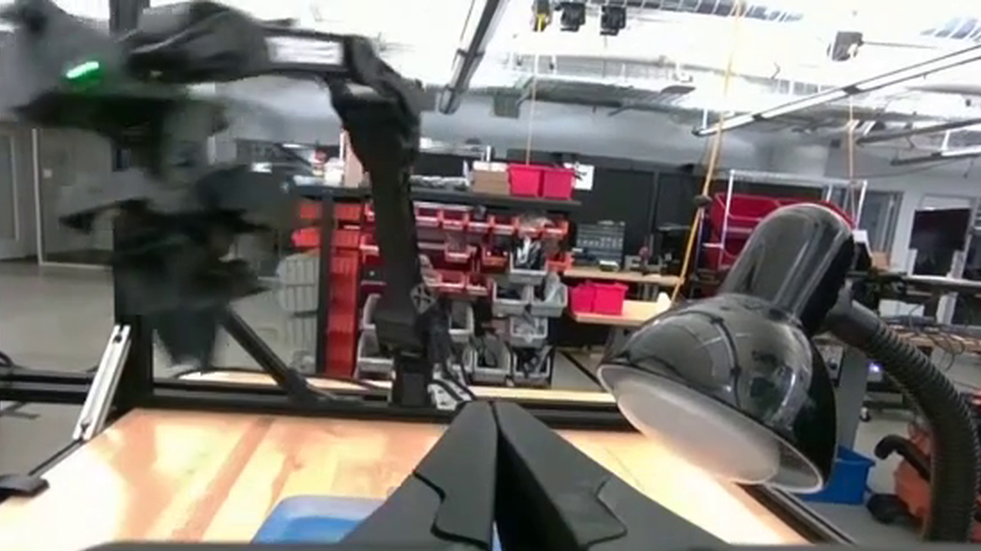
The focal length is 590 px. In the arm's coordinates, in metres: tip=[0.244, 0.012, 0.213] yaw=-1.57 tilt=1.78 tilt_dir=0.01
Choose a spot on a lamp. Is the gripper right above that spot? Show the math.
Lamp: pixel (733, 387)
Spot straight below the gripper: below the image
Error right in the image ≈ 0.137 m
Error up in the image ≈ 0.170 m
Image right, in the arm's axes = (cos(yaw), sin(yaw)) = (cos(-1.57), sin(-1.57)) = (0.001, -1.000)
Image up, in the arm's axes = (-sin(yaw), cos(yaw)) = (1.000, 0.001)
Move = error right · image right + error up · image up = 0.137 · (0.001, -1.000) + 0.170 · (1.000, 0.001) = (0.170, -0.137) m
Goal = tip + move = (0.244, 0.012) + (0.170, -0.137) = (0.414, -0.125) m
Distance to move = √(0.170² + (-0.137)²) = 0.218 m
Lined up (within 0.02 m)? 0.218 ≥ 0.02, so no
